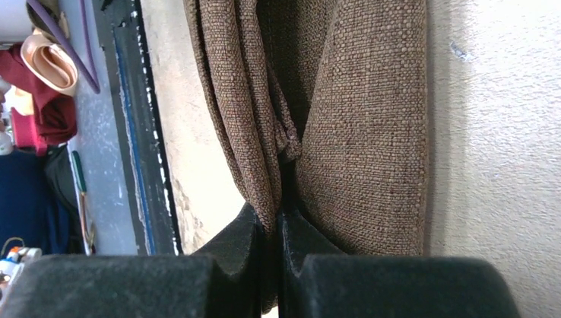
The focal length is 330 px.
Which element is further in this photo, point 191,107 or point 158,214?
point 158,214

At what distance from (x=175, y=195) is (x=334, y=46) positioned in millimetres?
213

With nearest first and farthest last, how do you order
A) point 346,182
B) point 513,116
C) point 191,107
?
point 513,116 → point 346,182 → point 191,107

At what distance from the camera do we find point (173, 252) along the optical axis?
0.28 metres

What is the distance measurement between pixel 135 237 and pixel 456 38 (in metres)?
0.37

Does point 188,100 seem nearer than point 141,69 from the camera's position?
Yes

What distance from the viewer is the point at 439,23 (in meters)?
0.09

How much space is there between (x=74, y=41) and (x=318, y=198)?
563mm

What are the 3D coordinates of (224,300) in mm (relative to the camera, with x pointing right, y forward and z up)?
(-8, 45, -20)

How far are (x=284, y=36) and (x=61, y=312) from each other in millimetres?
113

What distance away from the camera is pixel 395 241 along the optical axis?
9.8 cm

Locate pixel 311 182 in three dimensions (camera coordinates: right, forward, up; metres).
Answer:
(0.010, 0.113, -0.008)

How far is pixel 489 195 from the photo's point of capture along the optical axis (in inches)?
3.48

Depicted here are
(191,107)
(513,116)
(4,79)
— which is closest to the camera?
(513,116)

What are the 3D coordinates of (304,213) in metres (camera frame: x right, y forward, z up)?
(0.008, 0.118, -0.019)

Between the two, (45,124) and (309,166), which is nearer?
(309,166)

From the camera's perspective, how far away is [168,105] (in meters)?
0.26

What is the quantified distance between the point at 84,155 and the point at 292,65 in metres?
0.55

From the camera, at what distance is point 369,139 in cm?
9.7

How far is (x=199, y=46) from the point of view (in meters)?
0.11

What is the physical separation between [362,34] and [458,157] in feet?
0.14

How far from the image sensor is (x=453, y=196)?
0.10 m

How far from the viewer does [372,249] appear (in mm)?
102
